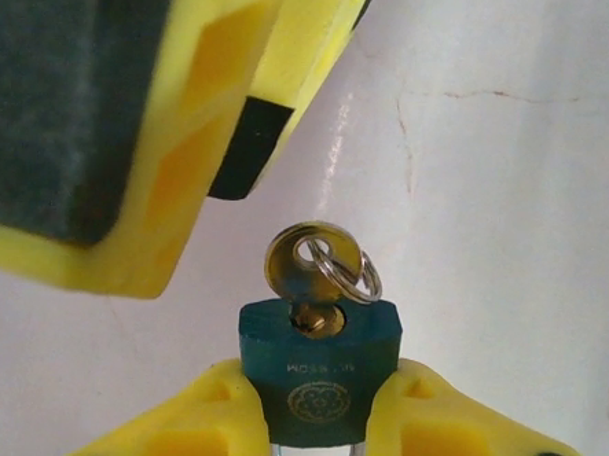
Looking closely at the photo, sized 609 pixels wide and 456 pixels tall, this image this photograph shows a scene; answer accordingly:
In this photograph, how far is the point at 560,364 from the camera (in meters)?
0.16

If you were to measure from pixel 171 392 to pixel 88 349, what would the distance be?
0.05 meters

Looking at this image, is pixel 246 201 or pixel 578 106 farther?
pixel 246 201

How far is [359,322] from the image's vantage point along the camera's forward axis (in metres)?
0.08

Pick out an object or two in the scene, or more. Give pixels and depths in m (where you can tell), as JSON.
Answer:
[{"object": "small silver ring", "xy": [355, 272]}, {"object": "padlock", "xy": [319, 359], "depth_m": 0.079}, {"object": "key", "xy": [308, 263]}]

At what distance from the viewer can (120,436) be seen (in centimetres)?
7.2

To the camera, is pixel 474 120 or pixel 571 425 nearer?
pixel 571 425

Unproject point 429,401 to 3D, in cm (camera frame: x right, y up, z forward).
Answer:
(1.8, -2.5, 7.9)

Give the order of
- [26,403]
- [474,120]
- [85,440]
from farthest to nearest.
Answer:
[26,403] → [85,440] → [474,120]

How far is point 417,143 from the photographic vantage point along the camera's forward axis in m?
0.19

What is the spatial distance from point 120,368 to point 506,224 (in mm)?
174

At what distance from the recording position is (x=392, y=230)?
189mm

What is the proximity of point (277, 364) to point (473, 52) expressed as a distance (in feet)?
0.47

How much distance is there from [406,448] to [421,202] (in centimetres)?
12.2

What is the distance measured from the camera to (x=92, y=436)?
24.6cm

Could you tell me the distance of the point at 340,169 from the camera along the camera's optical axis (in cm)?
20.1

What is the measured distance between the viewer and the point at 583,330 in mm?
159

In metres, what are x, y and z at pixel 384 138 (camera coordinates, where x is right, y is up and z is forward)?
(0.029, 0.033, 0.194)
